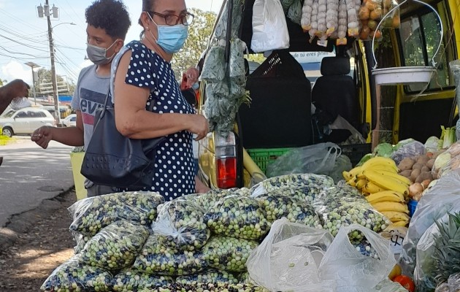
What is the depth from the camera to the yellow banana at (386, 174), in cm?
351.2
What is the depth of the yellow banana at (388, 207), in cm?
322.5
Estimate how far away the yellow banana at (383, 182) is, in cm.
340.2
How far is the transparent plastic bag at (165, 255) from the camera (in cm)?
192.0
